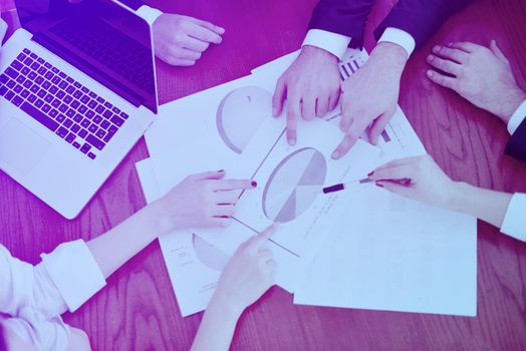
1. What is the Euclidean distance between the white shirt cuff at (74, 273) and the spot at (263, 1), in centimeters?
53.0 cm
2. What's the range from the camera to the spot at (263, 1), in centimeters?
109.6 cm
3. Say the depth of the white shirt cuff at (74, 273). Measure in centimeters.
97.6 cm
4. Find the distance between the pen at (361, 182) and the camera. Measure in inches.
38.6 in
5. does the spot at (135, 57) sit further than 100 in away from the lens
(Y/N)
N
